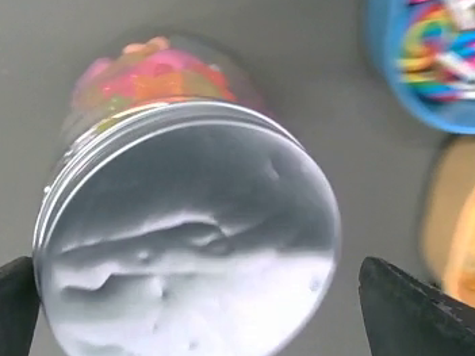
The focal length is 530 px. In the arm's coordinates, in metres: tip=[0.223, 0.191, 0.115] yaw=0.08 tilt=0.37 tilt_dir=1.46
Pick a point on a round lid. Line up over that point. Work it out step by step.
Round lid: at (184, 261)
Going straight down, the gripper lands at: (200, 270)
Error right in the image ≈ -0.004 m
Error up in the image ≈ 0.008 m
Image right, in the arm's axes = (cos(yaw), sin(yaw)) = (cos(0.08), sin(0.08)) = (0.997, 0.080)
Image up, in the arm's axes = (-sin(yaw), cos(yaw)) = (-0.080, 0.997)
Move = error right * image right + error up * image up = -0.004 * (0.997, 0.080) + 0.008 * (-0.080, 0.997) = (-0.005, 0.008) m
New position = tip + move = (0.223, 0.191) + (-0.005, 0.008) = (0.218, 0.199) m
Distance to move = sqrt((-0.005)^2 + 0.008^2) = 0.009 m
Lined up to begin with (within 0.02 m)? 0.009 < 0.02, so yes
